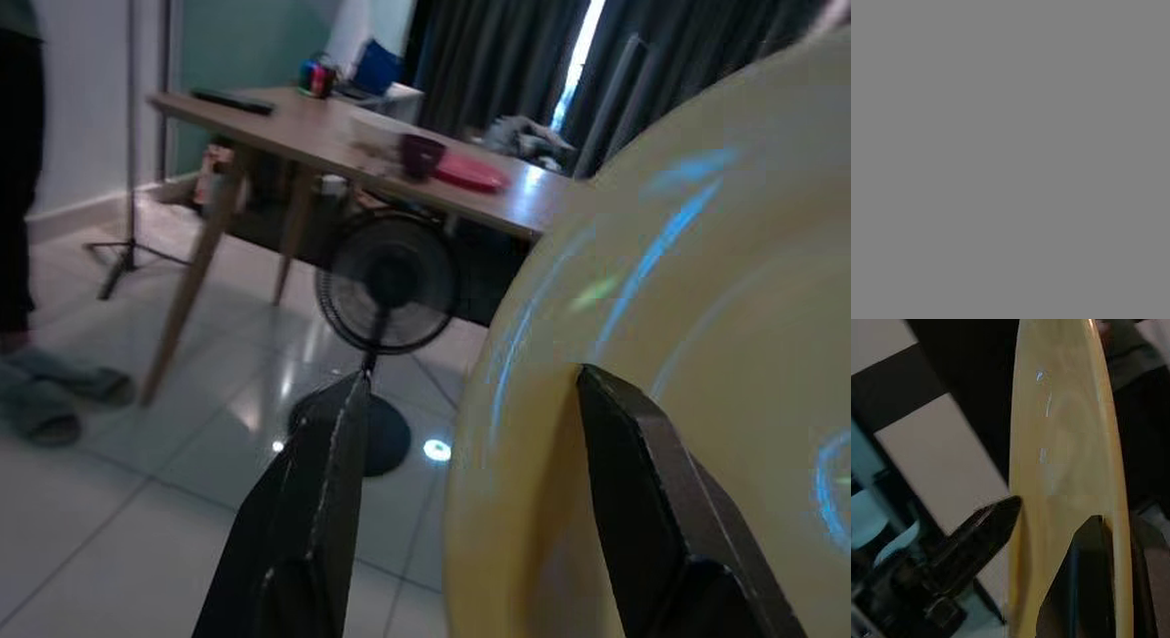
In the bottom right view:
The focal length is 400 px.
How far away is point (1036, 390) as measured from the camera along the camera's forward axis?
0.17m

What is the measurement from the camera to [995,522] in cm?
23.3

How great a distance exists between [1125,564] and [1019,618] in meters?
0.15

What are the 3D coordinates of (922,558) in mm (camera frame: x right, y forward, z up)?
(-48, 231, -44)

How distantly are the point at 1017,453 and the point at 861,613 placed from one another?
0.380 ft

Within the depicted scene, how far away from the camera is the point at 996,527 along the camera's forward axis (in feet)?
0.76

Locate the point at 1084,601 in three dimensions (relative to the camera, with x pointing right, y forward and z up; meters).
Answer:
(0.013, 0.067, -0.021)

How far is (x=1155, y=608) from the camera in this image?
65 mm

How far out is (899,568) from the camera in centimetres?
22.4

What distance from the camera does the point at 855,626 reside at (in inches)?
8.69

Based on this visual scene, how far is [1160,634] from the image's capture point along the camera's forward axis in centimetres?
6.2

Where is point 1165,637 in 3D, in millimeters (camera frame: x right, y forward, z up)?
(25, 61, -26)

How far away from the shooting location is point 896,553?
23.7 centimetres

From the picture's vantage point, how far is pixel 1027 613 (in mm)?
197
